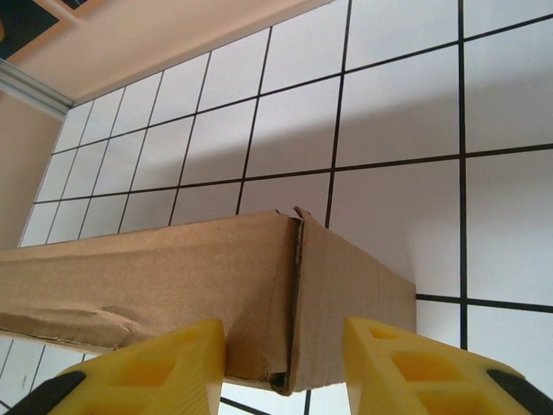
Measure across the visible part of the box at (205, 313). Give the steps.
Physical size ~ 21.0 cm
Edge pixels: (31, 338), (411, 284)
Size in the image = sqrt((411 - 31)**2 + (338 - 284)**2) = 384 px
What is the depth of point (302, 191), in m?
0.305
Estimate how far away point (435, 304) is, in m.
0.219
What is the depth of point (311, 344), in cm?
10.3
